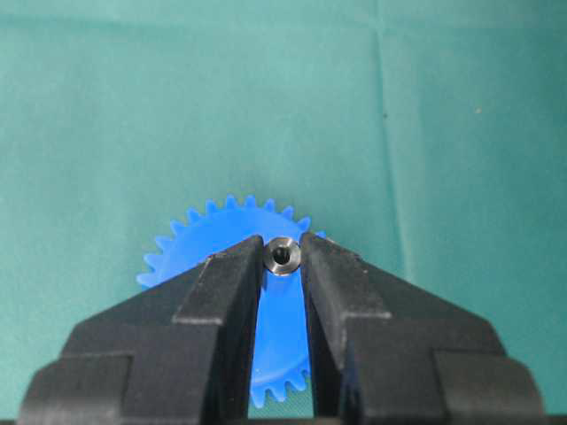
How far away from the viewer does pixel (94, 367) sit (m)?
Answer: That's 0.075 m.
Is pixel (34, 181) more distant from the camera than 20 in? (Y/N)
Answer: N.
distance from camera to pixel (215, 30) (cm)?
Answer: Depth: 29.8 cm.
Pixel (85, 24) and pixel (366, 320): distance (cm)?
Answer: They're about 26.3 cm apart.
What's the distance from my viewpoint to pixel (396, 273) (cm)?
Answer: Depth: 27.4 cm.
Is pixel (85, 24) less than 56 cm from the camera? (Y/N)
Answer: Y.
